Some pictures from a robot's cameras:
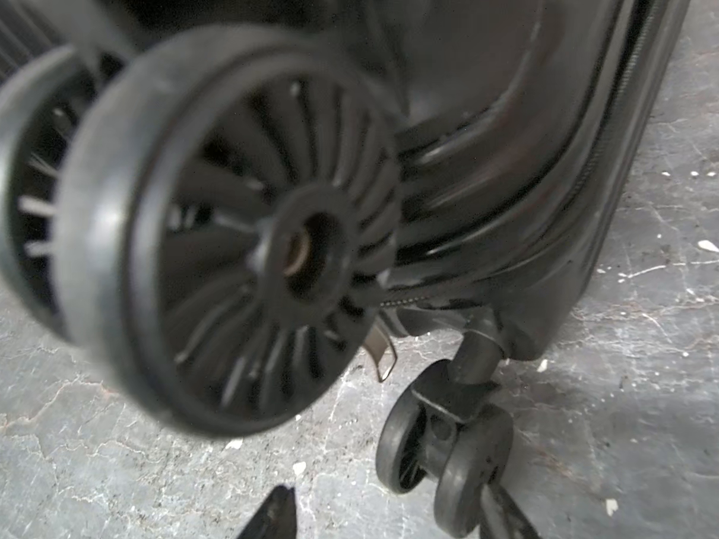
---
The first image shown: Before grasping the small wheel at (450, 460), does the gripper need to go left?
no
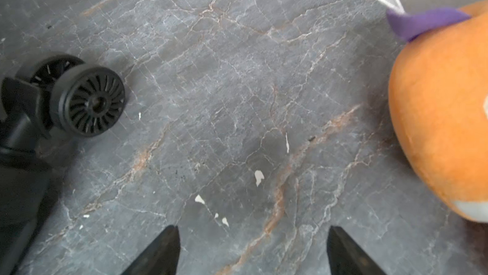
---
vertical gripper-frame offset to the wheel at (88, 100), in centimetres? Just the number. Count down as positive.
-3.1
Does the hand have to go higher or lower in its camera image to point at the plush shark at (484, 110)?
up
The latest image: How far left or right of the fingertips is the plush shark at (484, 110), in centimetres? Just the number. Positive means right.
10.3
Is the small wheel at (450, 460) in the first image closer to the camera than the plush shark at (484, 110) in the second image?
no
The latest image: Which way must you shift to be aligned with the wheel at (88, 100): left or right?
left
